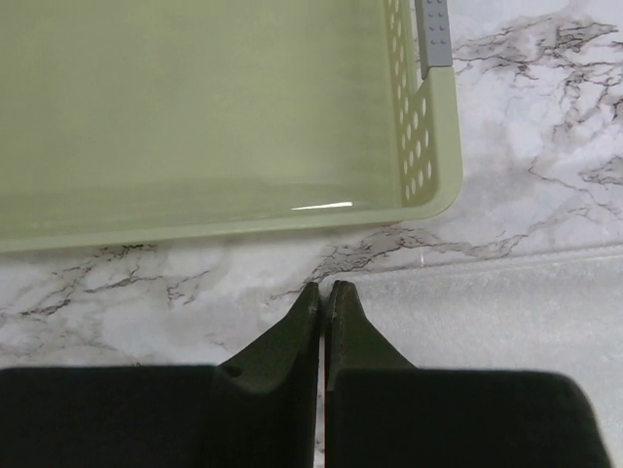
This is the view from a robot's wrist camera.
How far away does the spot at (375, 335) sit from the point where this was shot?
94 mm
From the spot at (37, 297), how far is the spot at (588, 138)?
353 mm
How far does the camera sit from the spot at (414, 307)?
244 mm
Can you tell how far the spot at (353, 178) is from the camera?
257 mm
